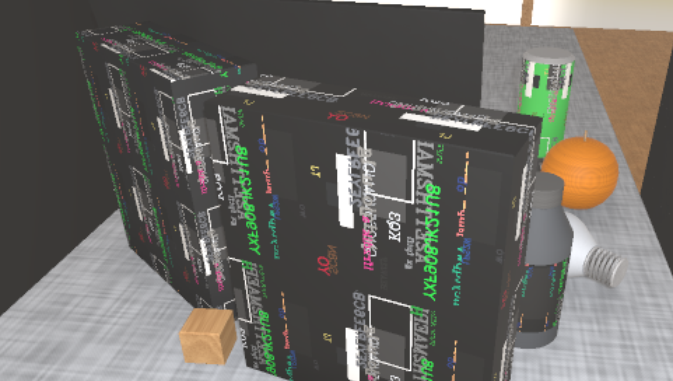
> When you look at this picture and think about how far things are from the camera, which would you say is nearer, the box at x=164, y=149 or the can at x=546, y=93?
It looks like the box is nearer.
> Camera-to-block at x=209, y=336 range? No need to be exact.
That's 44 cm.
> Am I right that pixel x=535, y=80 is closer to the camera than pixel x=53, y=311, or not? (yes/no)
No.
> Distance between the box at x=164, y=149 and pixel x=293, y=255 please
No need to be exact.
Straight line: 13 cm.
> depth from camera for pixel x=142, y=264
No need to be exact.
Around 57 cm.
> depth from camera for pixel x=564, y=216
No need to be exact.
41 cm, roughly.
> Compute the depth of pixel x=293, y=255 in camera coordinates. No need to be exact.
About 37 cm.
